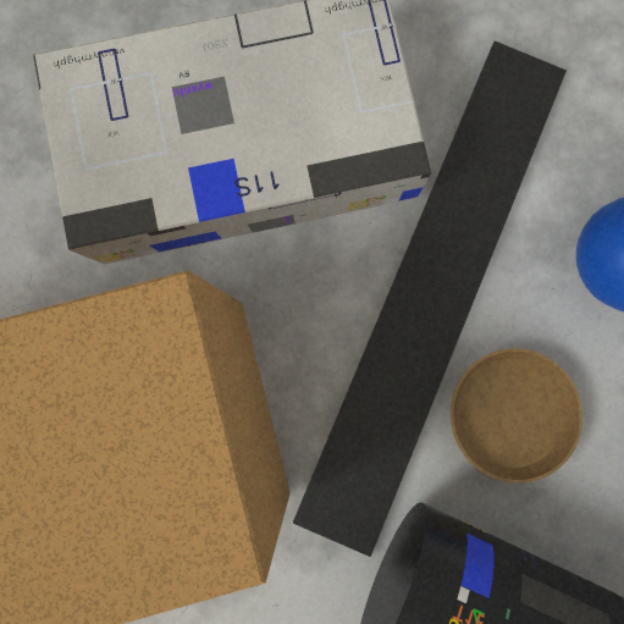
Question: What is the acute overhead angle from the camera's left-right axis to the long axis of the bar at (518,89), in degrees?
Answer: 67

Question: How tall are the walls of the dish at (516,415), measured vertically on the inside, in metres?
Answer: 0.009

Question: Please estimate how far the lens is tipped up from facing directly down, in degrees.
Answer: 4

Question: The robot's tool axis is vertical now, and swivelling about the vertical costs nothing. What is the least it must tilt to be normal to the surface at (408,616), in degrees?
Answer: 2

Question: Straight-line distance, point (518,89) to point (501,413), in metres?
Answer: 0.134

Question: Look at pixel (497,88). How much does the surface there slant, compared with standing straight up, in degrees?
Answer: 90

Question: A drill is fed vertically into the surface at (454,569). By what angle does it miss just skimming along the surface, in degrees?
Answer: 51

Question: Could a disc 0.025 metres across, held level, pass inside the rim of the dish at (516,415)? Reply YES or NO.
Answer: YES

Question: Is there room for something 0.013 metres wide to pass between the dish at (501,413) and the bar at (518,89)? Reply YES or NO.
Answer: NO

